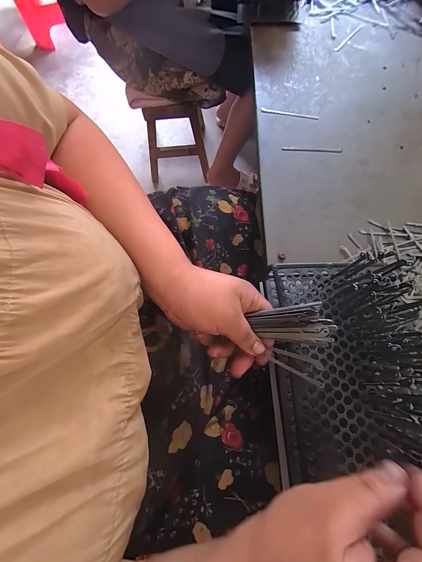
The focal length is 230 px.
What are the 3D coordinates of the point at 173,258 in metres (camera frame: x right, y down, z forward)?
(-0.037, -0.022, 0.228)

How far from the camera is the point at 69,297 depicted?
0.143 meters

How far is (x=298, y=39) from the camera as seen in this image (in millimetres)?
531

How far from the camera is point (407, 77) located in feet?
1.624

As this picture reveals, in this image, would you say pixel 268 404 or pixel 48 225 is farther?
pixel 268 404

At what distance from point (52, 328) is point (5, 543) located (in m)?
0.102

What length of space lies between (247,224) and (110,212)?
0.317m

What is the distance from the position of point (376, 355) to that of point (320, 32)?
2.361 ft

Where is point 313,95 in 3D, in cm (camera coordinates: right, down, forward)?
(20.8, -37.7, 46.9)

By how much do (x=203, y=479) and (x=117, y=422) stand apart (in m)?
0.239

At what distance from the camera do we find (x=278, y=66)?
49.3 cm

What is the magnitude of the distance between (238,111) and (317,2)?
0.285m

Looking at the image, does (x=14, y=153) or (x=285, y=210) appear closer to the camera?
(x=14, y=153)

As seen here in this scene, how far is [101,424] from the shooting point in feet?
0.537

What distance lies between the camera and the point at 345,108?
46.0cm

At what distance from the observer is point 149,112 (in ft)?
2.323

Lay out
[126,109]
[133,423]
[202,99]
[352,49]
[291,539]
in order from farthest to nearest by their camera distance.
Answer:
1. [126,109]
2. [202,99]
3. [352,49]
4. [133,423]
5. [291,539]

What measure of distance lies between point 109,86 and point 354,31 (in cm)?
106.8

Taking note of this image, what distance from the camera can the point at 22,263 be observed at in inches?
5.06

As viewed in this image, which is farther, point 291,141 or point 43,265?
point 291,141

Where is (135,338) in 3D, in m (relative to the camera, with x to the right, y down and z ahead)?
(-0.071, 0.055, 0.218)

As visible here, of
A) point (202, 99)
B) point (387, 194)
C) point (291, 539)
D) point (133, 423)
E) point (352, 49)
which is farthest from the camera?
point (202, 99)

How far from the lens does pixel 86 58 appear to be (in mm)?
1133
